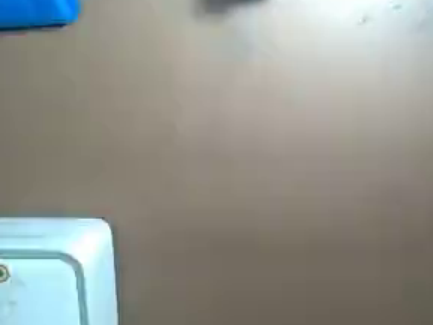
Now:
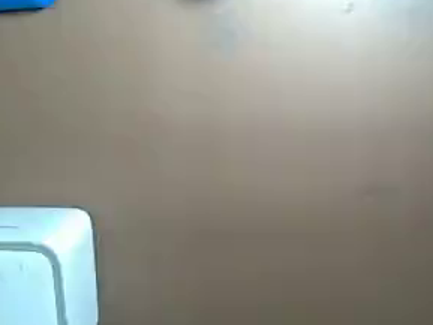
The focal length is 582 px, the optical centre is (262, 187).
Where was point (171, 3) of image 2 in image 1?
[190, 18]
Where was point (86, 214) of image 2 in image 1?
[106, 225]
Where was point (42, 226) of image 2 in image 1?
[66, 236]
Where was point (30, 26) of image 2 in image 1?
[54, 41]
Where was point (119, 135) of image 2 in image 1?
[138, 147]
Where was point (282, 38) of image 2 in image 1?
[297, 50]
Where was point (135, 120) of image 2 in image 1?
[154, 132]
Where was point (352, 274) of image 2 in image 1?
[368, 282]
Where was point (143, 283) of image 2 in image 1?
[161, 292]
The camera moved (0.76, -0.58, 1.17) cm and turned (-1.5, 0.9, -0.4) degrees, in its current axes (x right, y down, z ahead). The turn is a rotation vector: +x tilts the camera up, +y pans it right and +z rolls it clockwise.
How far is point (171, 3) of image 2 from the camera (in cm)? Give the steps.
Match in image 1: (190, 18)
Lens distortion: small
Without the rotation = (190, 18) rotated by (1.5, -0.9, 0.4) degrees = (181, 0)
Parallax in x = 181 − 171 = 10 px
Pixels from centre = 181 − 262 = -81 px
Depth = (focal length × move right − pixels from centre × move ahead) ÷ parallax = (582 × 0.76 − (-81) × 1.17) ÷ 10 = (442.32 − (-94.77)) ÷ 10 = 537.09 ÷ 10 = 53.7 cm
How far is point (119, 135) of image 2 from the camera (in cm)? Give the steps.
Match in image 1: (138, 147)
Lens distortion: small
Without the rotation = (138, 147) rotated by (1.5, -0.9, 0.4) degrees = (128, 131)
Parallax in x = 128 − 119 = 9 px, too small to triangulate
Estimated depth ≈ 58.2 cm
